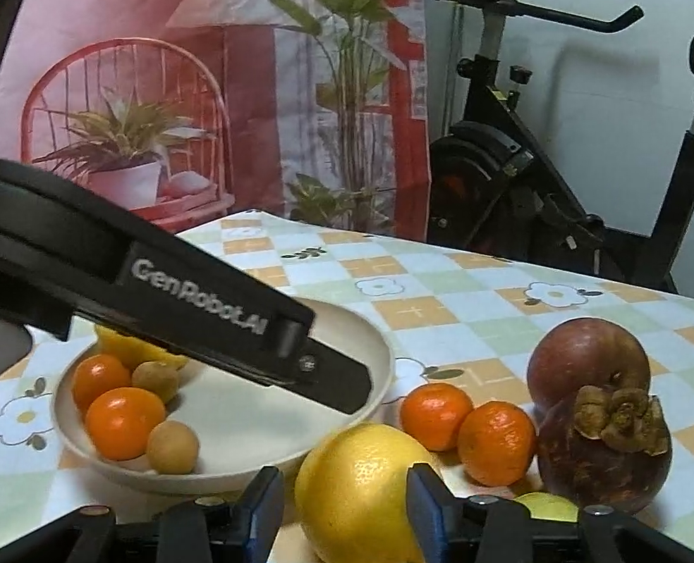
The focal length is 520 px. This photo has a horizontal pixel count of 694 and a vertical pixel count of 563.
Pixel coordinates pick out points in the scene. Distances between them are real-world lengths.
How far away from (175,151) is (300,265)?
591 millimetres

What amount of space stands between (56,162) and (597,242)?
981 millimetres

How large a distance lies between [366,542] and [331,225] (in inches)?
42.54

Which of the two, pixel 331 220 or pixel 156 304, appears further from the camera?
pixel 331 220

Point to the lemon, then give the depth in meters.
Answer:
(362, 509), 0.144 meters

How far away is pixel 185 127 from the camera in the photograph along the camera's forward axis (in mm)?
972

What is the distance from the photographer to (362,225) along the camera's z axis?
1.25 meters

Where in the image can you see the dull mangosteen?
[603, 447]

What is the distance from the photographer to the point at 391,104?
119.6 centimetres

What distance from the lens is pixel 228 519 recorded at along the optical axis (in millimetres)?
94

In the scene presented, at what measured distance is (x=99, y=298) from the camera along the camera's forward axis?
97 mm

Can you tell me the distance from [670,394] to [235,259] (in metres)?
0.42

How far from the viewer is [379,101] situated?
1180mm

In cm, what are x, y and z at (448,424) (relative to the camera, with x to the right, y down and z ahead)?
(4.9, 6.7, 24.1)

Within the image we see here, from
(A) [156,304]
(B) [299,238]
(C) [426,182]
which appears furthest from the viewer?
(C) [426,182]

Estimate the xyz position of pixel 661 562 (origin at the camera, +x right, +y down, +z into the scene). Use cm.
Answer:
(5.1, 4.3, 6.4)

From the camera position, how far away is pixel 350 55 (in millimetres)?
1109

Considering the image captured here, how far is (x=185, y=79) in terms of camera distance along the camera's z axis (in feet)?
3.08

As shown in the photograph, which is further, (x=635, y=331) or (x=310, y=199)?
(x=310, y=199)
